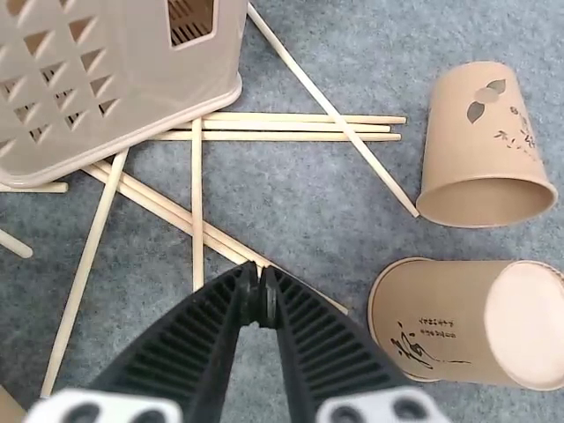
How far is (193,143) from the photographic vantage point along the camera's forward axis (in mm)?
236

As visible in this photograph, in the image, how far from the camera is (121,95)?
188mm

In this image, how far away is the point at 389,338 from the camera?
8.75 inches

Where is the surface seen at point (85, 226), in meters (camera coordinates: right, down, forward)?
(-0.112, 0.008, 0.218)

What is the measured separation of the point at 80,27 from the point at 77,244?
0.115 meters

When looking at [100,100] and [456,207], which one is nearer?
[100,100]

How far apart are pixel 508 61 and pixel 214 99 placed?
23.9cm

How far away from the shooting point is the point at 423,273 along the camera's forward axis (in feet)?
0.695

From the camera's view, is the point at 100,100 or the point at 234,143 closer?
the point at 100,100

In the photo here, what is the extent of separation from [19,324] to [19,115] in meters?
0.107

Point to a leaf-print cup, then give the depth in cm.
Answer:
(485,142), 21.7 cm

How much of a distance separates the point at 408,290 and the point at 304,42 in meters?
0.182

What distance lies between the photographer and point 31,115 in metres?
0.164

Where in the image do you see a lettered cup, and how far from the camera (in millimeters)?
(463, 322), 171 millimeters

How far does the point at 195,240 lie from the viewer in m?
0.221

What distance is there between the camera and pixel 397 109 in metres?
0.282

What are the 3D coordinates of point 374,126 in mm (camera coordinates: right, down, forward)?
(58, -58, 270)

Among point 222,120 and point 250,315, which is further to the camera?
point 222,120

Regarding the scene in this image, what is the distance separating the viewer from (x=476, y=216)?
10.39 inches
